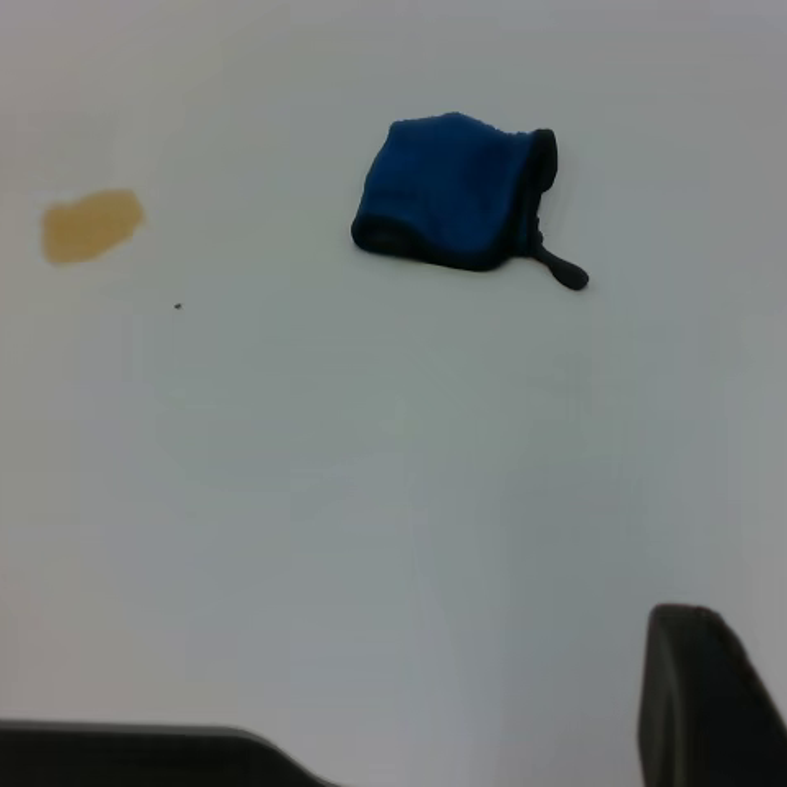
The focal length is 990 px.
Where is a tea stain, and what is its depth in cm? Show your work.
Position in the image: (92, 223)
Edge pixels: (41, 240), (144, 212)
Span in pixels = sqrt((144 - 41)^2 + (240 - 212)^2) = 107 px
Real span: about 6.7 cm
Distance = focal length * real span / span in pixels = 990 * 6.7 / 107 = 62.0 cm
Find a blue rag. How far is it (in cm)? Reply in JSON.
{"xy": [456, 192], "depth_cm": 62.4}
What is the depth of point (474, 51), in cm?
71.5
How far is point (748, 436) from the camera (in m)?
0.53
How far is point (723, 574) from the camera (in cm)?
48.8
